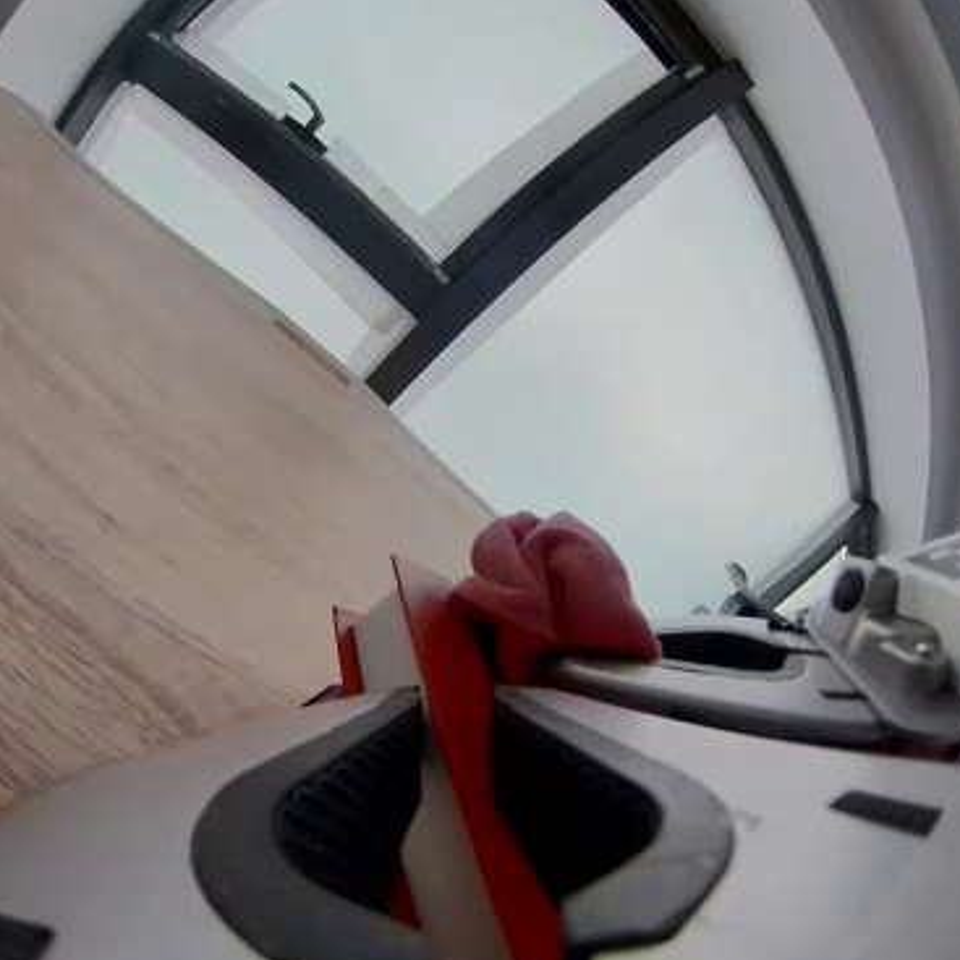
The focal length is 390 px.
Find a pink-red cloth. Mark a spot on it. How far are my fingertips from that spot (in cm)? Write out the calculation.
Where the fingertips would meet: pixel (478, 674), depth ≈ 11.0 cm
Pink-red cloth: pixel (548, 582), depth ≈ 12.7 cm
Ahead = object depth - fingertip depth = 12.7 - 11.0 = 1.7 cm
Right of the fingertips ≈ 2.4 cm
Down from the fingertips ≈ -2.4 cm
Distance = √(ahead² + right² + down²) = √(1.7² + 2.4² + (-2.4)²) = 3.8 cm
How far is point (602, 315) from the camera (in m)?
0.838
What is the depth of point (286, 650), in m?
0.148
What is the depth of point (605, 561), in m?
0.129
